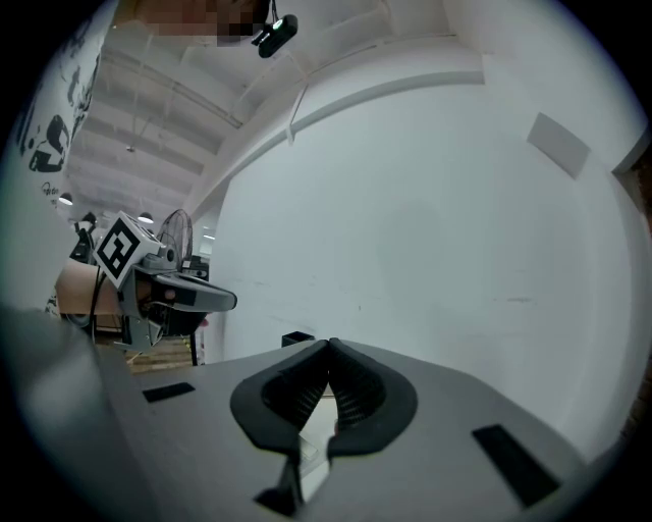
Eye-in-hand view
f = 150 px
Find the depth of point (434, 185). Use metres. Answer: ~0.434 metres
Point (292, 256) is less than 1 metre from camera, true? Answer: yes
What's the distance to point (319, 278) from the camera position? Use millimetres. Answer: ~611 millimetres
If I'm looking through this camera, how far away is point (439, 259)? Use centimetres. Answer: ~39.8 centimetres
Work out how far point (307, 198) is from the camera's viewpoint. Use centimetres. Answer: ~73.5 centimetres
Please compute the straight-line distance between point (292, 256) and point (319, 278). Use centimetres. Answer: ~19.0 centimetres
